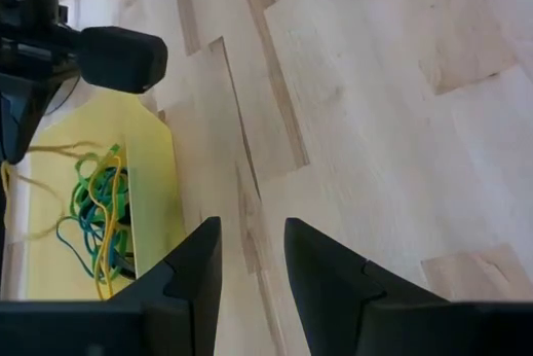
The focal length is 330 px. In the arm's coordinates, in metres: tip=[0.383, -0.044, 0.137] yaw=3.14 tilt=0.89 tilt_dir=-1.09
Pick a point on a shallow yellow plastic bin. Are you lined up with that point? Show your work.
Shallow yellow plastic bin: pixel (112, 120)
Spot straight below the gripper: (340, 274)
Offset right in the image ≈ -0.178 m
Offset up in the image ≈ 0.145 m
Image right, in the arm's axes = (cos(yaw), sin(yaw)) = (cos(3.14), sin(3.14)) = (-1.000, 0.002)
Image up, in the arm's axes = (-sin(yaw), cos(yaw)) = (-0.002, -1.000)
Move = offset right × image right + offset up × image up = -0.178 × (-1.000, 0.002) + 0.145 × (-0.002, -1.000) = (0.178, -0.145) m
Goal = tip + move = (0.383, -0.044) + (0.178, -0.145) = (0.561, -0.189) m
Distance to move = √(0.178² + (-0.145)²) = 0.230 m
Lined up (within 0.02 m)? 0.230 ≥ 0.02, so no
